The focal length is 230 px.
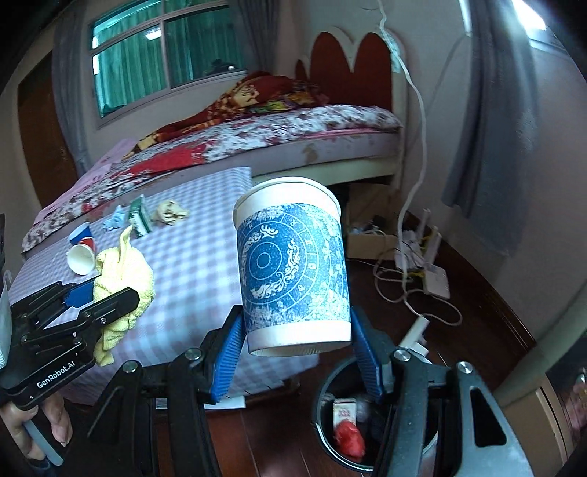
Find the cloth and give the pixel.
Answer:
(122, 273)

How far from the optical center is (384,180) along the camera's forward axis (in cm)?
96.7

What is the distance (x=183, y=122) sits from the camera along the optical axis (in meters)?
1.320

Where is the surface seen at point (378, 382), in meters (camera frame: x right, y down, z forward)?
(0.029, 0.045, 0.065)

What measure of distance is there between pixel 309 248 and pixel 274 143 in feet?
2.271

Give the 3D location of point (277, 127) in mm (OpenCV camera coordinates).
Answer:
(-62, -434, 691)

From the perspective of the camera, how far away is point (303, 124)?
2.315ft

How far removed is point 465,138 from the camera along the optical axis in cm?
42.3

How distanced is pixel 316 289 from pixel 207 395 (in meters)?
0.059

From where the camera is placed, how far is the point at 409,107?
71.8cm

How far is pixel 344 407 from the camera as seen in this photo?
0.417 m

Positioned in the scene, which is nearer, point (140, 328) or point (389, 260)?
point (140, 328)

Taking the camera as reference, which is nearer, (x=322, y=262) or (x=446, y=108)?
(x=322, y=262)

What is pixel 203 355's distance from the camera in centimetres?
7.5

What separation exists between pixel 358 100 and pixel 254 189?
1.193 m

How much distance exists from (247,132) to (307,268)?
742mm

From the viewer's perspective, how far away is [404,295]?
714 mm

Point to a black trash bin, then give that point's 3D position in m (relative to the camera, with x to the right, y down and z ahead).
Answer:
[326, 410], at (0.073, 0.376, 0.438)

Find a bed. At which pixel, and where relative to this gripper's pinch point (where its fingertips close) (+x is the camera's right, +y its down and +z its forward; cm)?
(256, 139), offset (-12.9, -40.9, 53.8)
